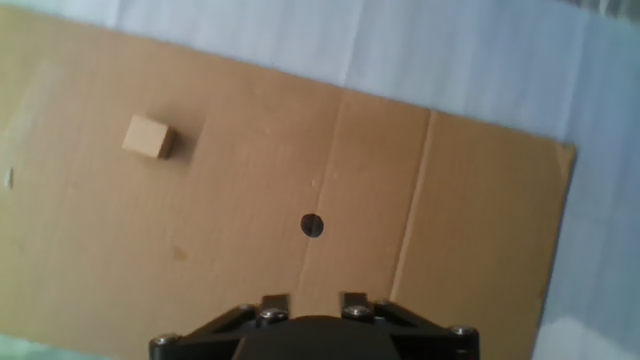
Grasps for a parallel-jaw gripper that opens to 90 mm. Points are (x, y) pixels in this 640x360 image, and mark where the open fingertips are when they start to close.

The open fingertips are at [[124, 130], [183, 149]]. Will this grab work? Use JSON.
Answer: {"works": true}

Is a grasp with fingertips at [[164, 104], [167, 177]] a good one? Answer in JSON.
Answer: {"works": true}

